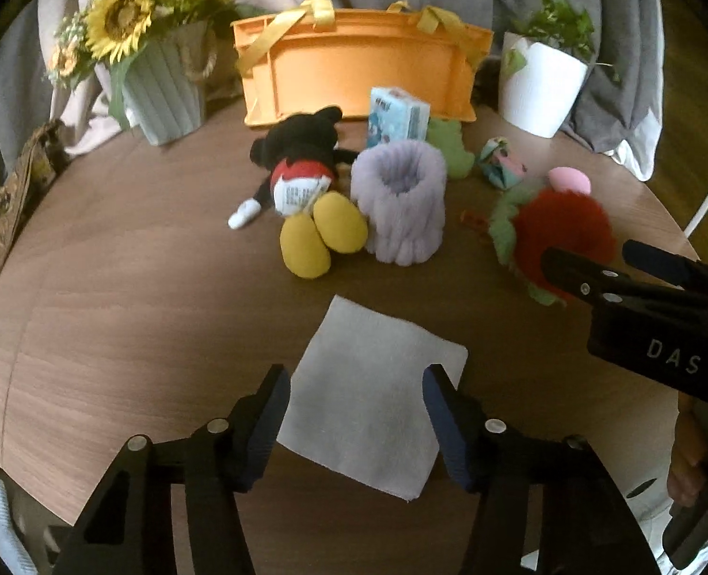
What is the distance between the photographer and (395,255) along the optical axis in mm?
166

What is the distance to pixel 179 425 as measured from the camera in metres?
0.12

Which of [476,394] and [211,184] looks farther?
[211,184]

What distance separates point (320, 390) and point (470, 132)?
344mm

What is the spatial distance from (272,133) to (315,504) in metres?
0.24

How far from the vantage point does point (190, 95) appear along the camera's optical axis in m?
0.28

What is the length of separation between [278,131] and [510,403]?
0.766 feet

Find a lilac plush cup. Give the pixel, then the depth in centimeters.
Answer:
(400, 201), 13.6 centimeters

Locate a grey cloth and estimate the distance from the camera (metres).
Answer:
(364, 400), 0.126 metres

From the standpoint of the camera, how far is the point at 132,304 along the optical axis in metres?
0.16

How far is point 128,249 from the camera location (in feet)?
0.61

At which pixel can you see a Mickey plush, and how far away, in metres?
[307, 182], 0.155 metres

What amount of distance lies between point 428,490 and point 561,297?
0.459 ft

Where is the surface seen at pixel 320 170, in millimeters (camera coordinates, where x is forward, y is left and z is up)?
(163, 20, 69)

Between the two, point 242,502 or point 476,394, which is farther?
point 476,394

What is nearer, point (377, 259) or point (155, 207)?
point (377, 259)

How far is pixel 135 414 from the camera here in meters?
0.12

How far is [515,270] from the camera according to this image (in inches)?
6.60

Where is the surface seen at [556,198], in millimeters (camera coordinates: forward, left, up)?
(138, -121, 54)

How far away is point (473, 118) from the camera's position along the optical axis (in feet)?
1.01

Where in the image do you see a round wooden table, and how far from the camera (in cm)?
(121,277), 17.0 cm
